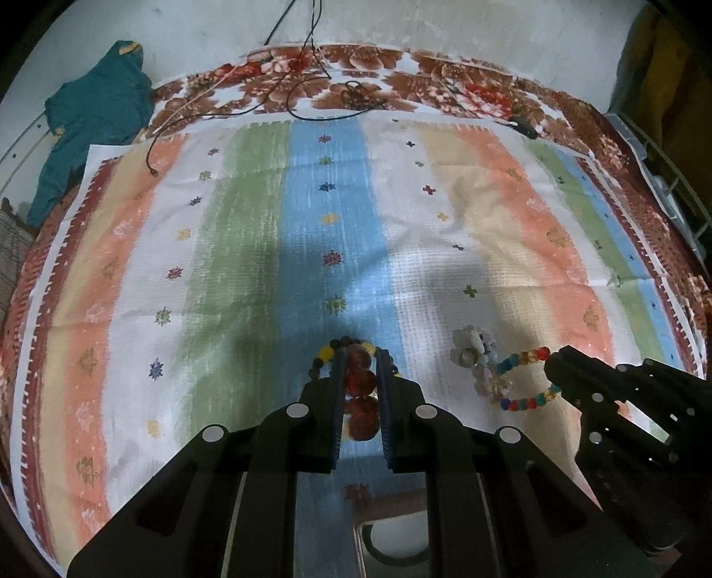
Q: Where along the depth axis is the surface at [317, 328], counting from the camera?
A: 249 mm
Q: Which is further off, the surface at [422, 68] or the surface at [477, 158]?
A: the surface at [422, 68]
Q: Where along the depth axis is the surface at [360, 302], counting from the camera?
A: 263 mm
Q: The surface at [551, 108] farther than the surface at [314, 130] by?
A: 139 mm
